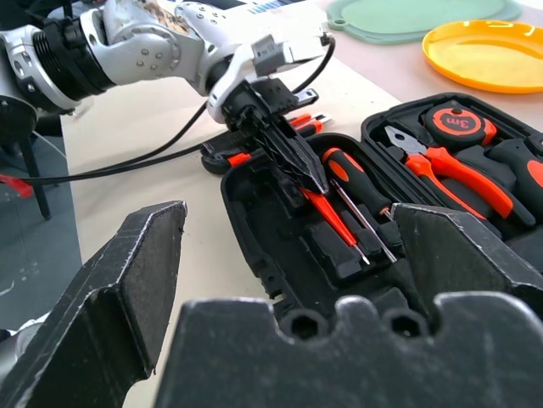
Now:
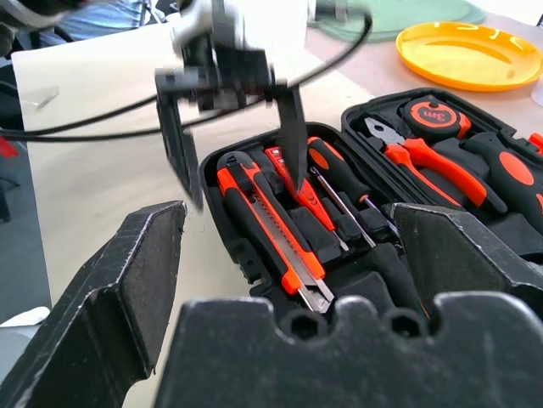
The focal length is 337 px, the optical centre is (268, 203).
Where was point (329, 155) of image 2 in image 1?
[349, 167]
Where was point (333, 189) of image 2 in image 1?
[352, 201]
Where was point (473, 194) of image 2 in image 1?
[499, 205]
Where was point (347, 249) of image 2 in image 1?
[368, 263]
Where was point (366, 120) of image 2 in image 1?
[387, 128]
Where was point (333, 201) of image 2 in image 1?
[353, 215]
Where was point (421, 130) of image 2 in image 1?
[443, 138]
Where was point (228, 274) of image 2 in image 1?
[249, 287]
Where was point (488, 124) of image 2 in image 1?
[515, 130]
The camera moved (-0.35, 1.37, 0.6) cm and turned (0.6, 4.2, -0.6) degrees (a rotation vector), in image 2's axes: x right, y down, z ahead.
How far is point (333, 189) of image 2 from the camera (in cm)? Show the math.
In image 1: (352, 201)
Lens distortion: small
Corrected for the turn = (352, 201) rotated by (-0.6, -4.2, 0.6) degrees = (326, 205)
Disparity in y = 205 - 189 = 16 px
Pixels from centre = 205 - 203 = 2 px
Depth = (focal length · move down - pixels from centre · move ahead) / disparity = (337 · 1.37 - 2 · 0.6) / 16 = (461.69 - 1.2) / 16 = 460.49 / 16 = 28.8 cm
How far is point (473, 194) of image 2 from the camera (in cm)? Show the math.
In image 1: (499, 205)
Lens distortion: small
Corrected for the turn = (499, 205) rotated by (-0.6, -4.2, 0.6) degrees = (464, 211)
Disparity in y = 211 - 194 = 17 px
Pixels from centre = 211 - 203 = 8 px
Depth = (focal length · move down - pixels from centre · move ahead) / disparity = (337 · 1.37 - 8 · 0.6) / 17 = (461.69 - 4.8) / 17 = 456.89 / 17 = 26.9 cm
